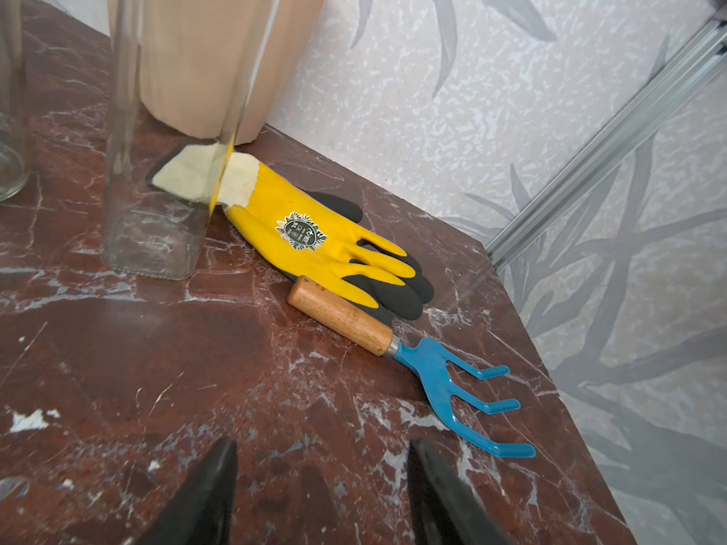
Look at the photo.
the yellow glove located at (309, 224) left/right from fingers ... left: 1.3 cm
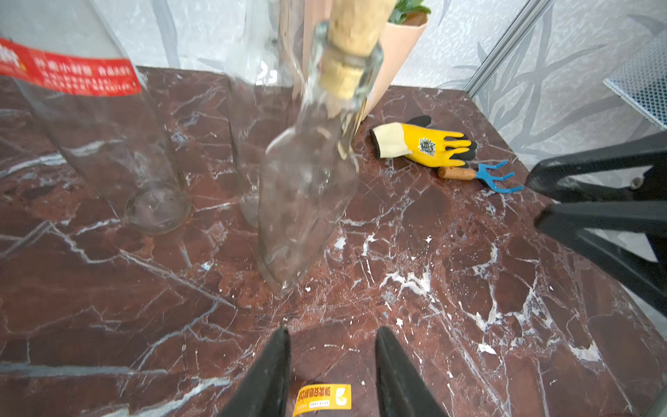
the red label located at (68, 74) left/right from fingers ... left: 15.2 cm
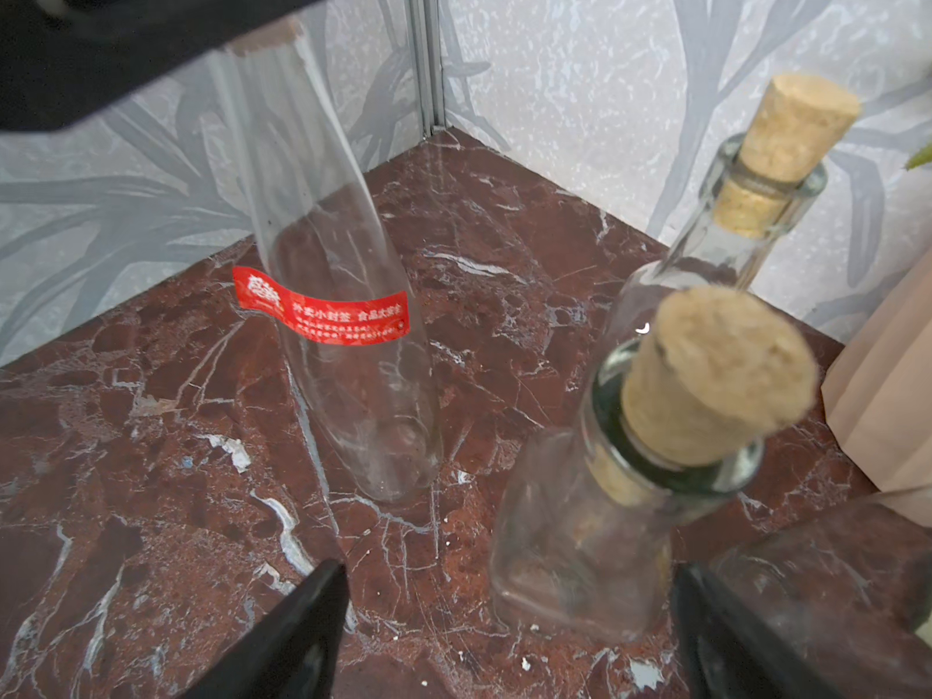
the red label located at (322, 315) left/right from fingers ... left: 7.6 cm
